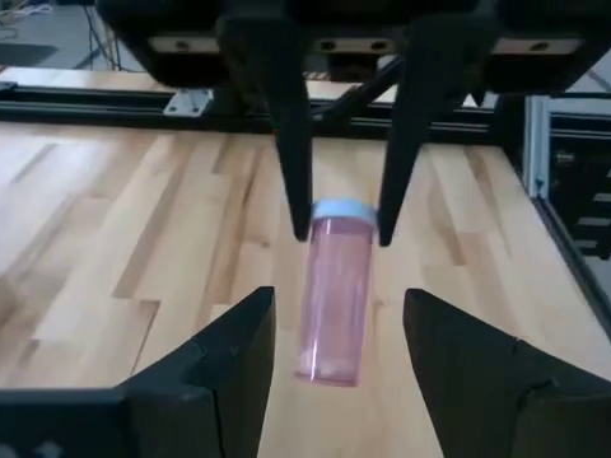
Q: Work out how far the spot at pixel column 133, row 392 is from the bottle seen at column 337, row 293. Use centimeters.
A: 10.7 centimetres
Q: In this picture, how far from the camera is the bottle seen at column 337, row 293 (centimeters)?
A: 14.0 centimetres
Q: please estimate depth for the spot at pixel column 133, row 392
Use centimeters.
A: 3.7 centimetres
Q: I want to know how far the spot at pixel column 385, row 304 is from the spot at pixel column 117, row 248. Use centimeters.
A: 25.0 centimetres
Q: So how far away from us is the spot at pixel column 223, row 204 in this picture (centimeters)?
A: 43.7 centimetres
